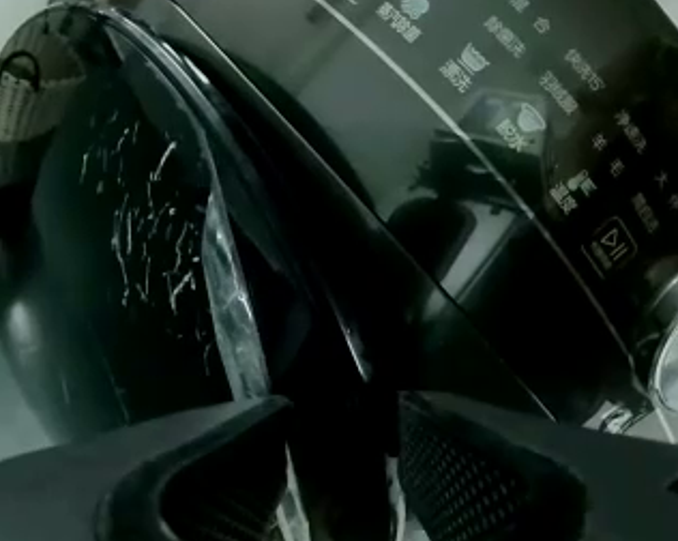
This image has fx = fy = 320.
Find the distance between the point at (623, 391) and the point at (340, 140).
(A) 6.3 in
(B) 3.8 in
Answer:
A
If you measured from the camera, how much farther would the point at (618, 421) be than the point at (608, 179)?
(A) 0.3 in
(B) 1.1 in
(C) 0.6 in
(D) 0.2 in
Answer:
B
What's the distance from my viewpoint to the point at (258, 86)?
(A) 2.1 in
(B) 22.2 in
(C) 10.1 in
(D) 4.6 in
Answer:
D
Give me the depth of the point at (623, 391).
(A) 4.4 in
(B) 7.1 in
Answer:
A
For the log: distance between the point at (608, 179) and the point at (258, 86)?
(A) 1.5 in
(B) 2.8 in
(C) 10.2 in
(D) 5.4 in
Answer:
D
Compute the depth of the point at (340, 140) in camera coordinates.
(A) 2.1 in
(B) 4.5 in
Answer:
B
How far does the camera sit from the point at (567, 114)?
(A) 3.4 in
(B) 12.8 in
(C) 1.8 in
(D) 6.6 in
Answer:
A
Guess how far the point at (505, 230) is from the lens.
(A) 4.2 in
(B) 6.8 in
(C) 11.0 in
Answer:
A
